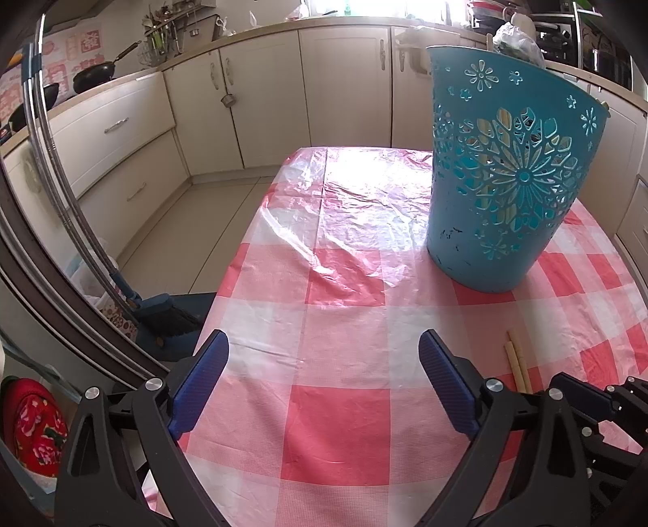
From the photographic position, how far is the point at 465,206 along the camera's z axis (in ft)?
0.437

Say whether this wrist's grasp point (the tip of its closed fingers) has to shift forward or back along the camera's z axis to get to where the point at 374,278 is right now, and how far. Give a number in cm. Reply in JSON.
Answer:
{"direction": "forward", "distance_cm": 5.0}

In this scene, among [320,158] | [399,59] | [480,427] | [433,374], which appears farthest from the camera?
[399,59]

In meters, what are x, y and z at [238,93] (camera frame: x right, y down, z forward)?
(-0.381, -0.777, 0.897)

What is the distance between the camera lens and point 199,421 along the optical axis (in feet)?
0.359

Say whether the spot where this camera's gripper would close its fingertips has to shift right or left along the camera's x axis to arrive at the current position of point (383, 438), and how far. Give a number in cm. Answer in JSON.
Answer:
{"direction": "right", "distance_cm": 3.2}

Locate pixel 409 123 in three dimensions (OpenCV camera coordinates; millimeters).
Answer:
(380, -613, 918)

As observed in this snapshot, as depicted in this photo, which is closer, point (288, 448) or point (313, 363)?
point (288, 448)

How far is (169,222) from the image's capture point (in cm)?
107.3

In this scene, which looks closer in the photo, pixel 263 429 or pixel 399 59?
pixel 263 429

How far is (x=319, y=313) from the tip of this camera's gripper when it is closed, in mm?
32

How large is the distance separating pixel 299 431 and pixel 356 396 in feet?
0.120

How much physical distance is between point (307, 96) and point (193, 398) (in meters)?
1.133

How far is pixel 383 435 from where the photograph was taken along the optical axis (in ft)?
0.341

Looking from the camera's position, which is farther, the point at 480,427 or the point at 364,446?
the point at 364,446

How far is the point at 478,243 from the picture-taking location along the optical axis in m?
0.139

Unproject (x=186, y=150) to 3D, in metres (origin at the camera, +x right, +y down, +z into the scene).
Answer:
(-0.750, -0.626, 1.128)

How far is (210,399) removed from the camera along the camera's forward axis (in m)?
0.120

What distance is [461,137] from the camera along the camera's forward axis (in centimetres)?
11.0

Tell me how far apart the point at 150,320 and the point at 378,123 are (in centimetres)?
109.0

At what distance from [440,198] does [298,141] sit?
1.078 m

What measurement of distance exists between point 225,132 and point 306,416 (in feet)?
4.196

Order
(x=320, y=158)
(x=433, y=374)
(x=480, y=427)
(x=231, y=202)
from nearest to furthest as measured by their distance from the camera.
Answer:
(x=480, y=427)
(x=433, y=374)
(x=320, y=158)
(x=231, y=202)

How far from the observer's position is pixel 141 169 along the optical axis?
87.4cm

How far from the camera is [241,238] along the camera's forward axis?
3.038ft

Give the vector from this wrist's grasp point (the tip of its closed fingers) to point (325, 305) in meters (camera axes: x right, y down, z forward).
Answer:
(0.002, -0.006, 0.036)
